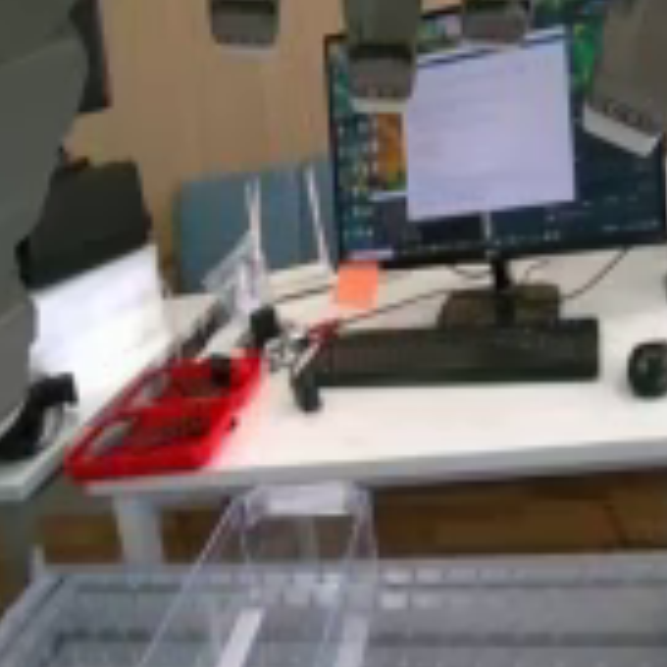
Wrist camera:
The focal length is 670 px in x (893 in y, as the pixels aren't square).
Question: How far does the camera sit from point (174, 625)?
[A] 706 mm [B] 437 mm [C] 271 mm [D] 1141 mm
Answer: B

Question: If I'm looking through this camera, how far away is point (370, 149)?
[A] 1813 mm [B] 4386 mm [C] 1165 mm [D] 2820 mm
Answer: C

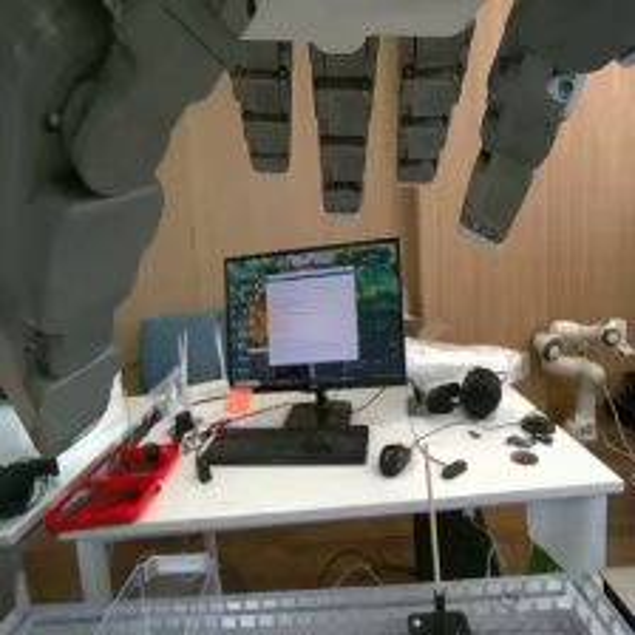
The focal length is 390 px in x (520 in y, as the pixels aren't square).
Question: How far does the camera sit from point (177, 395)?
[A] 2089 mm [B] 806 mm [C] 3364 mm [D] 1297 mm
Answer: D

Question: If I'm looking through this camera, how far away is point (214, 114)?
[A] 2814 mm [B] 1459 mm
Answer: A

